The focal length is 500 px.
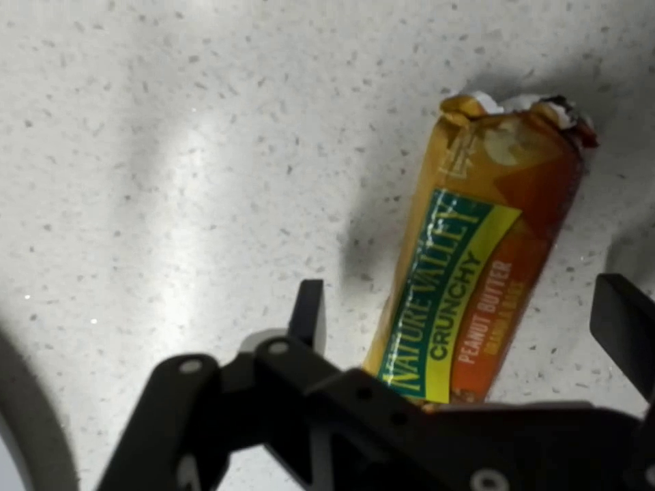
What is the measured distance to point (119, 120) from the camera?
167 millimetres

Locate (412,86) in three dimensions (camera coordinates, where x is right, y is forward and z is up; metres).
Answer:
(0.026, 0.149, 0.048)

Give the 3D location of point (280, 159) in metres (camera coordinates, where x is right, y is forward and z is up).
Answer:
(-0.015, 0.163, 0.028)

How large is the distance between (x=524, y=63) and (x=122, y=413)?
19.9 cm

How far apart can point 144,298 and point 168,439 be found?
0.111 meters

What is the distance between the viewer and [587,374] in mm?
174

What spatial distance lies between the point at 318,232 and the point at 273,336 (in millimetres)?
58

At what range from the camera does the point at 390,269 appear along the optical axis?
17.1cm

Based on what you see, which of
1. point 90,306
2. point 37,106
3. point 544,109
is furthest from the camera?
point 90,306

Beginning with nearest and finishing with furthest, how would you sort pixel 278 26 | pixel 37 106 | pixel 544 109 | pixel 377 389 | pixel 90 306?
pixel 377 389 < pixel 544 109 < pixel 278 26 < pixel 37 106 < pixel 90 306

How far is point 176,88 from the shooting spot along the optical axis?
160 millimetres

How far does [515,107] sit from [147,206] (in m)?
0.123

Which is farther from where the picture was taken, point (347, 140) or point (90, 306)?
point (90, 306)

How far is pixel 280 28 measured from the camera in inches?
5.88

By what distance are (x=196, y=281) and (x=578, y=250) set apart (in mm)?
133

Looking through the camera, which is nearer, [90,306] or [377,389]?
[377,389]

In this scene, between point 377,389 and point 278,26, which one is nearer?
point 377,389

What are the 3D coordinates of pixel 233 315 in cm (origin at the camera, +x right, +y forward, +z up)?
(-3.5, 18.7, -2.6)

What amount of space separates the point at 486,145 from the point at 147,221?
0.117 meters

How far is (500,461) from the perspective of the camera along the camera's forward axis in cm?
7.0

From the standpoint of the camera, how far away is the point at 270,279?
0.180 metres

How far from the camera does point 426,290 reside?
143mm

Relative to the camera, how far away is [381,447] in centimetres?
7.9
